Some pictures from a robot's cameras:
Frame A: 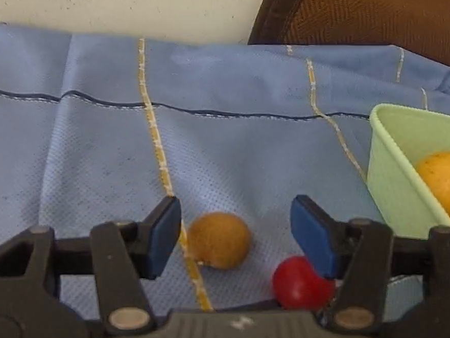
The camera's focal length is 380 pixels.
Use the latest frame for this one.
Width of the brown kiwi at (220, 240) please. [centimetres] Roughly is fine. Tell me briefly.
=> 3 cm or so.
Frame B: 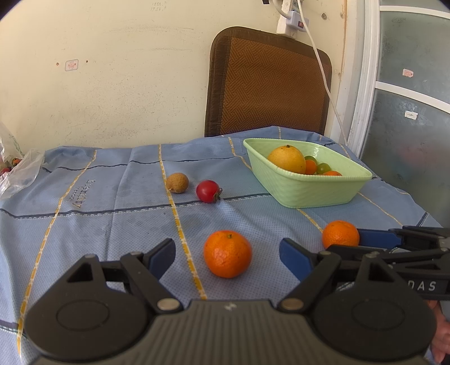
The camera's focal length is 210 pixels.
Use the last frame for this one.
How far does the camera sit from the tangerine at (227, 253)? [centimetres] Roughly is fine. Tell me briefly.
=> The camera is 15 cm from the tangerine at (227, 253).
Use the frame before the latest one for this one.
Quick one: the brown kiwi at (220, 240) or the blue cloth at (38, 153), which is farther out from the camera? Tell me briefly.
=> The more distant is the blue cloth.
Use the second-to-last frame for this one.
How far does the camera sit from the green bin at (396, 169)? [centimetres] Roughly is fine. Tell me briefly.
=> Maybe 22 cm.
